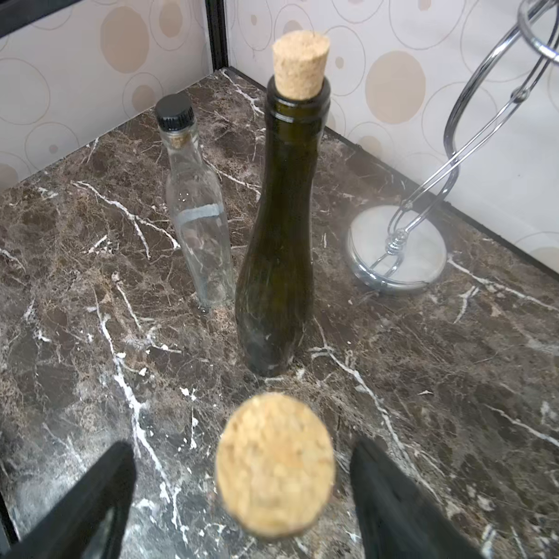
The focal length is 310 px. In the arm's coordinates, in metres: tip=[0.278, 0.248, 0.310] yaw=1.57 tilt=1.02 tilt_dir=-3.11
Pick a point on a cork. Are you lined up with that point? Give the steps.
Cork: at (301, 49)
Going straight down, the gripper lands at: (244, 456)
Gap right in the picture ≈ 0.023 m
Gap up in the picture ≈ 0.124 m
Picture right, in the arm's axes = (cos(yaw), sin(yaw)) = (cos(1.57), sin(1.57)) = (0.001, 1.000)
Picture up, in the arm's axes = (-sin(yaw), cos(yaw)) = (-1.000, 0.001)
Move = gap right × picture right + gap up × picture up = 0.023 × (0.001, 1.000) + 0.124 × (-1.000, 0.001) = (-0.124, 0.023) m
Target = tip + move = (0.278, 0.248) + (-0.124, 0.023) = (0.154, 0.271) m
Distance to move = √((-0.124)² + 0.023²) = 0.126 m
Lined up (within 0.02 m)? 0.126 ≥ 0.02, so no
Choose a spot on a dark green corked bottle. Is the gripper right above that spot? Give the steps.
Dark green corked bottle: at (273, 299)
Going straight down, the gripper lands at: (244, 456)
Gap right in the picture ≈ 0.017 m
Gap up in the picture ≈ 0.105 m
Picture right, in the arm's axes = (cos(yaw), sin(yaw)) = (cos(1.57), sin(1.57)) = (0.001, 1.000)
Picture up, in the arm's axes = (-sin(yaw), cos(yaw)) = (-1.000, 0.001)
Move = gap right × picture right + gap up × picture up = 0.017 × (0.001, 1.000) + 0.105 × (-1.000, 0.001) = (-0.105, 0.017) m
Target = tip + move = (0.278, 0.248) + (-0.105, 0.017) = (0.173, 0.265) m
Distance to move = √((-0.105)² + 0.017²) = 0.106 m
Lined up (within 0.02 m)? 0.106 ≥ 0.02, so no
